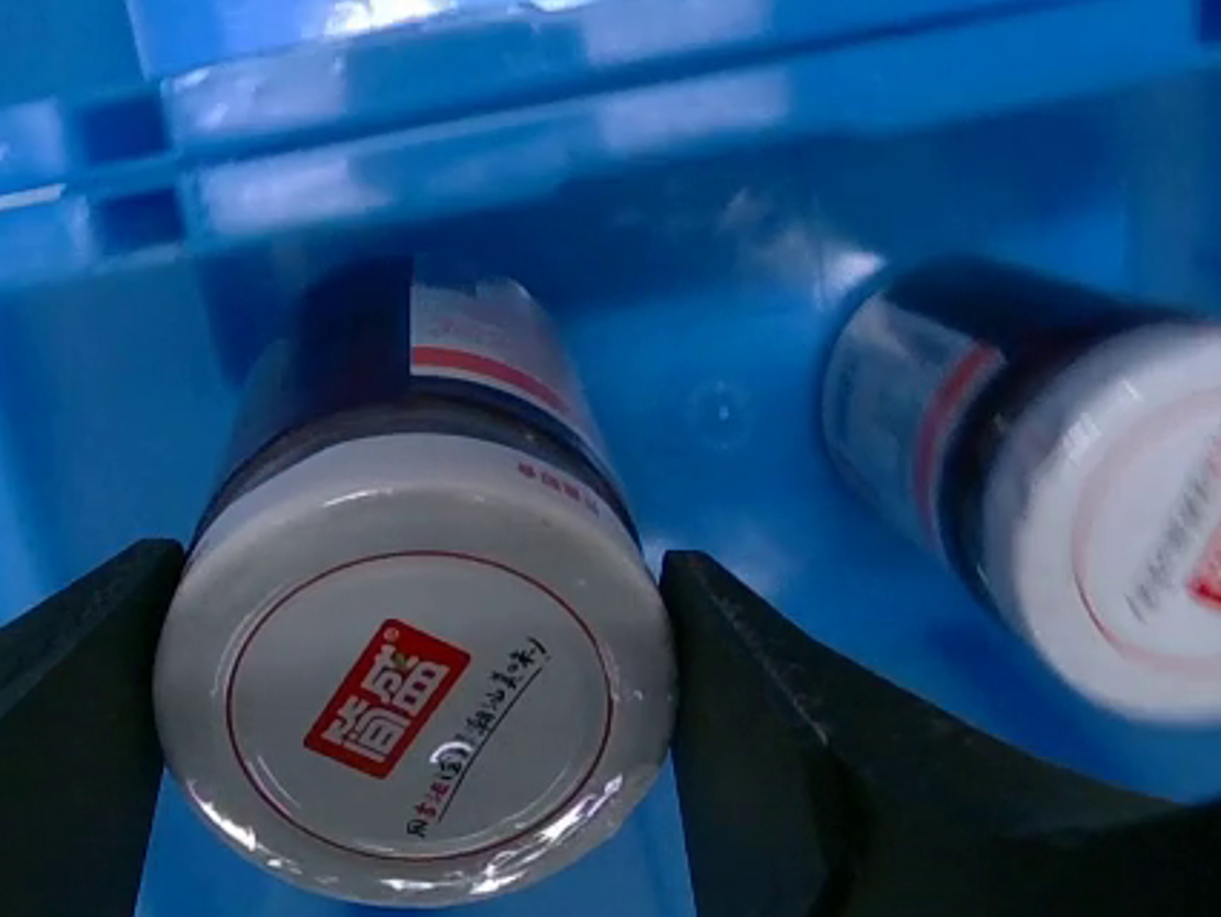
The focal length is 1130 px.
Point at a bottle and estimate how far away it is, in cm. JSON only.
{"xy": [1162, 491], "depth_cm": 16.2}
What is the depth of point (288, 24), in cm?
23.6
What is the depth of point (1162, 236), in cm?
23.1
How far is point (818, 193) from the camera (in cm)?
24.4
